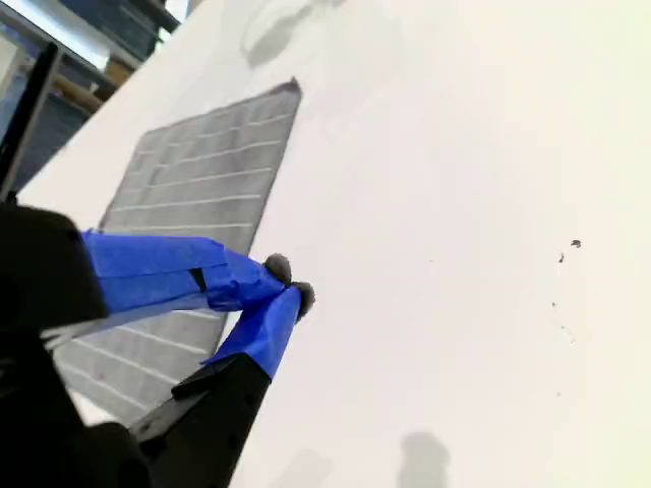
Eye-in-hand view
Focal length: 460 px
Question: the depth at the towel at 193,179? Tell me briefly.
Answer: Roughly 36.6 cm.

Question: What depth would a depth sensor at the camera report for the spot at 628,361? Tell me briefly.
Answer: About 16.0 cm.

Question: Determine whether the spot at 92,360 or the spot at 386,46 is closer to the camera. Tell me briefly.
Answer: The nearer one is the spot at 386,46.

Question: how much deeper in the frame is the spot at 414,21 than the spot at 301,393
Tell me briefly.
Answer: Looks like 5.0 cm.

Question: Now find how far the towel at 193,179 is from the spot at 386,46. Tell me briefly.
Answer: 17.7 cm

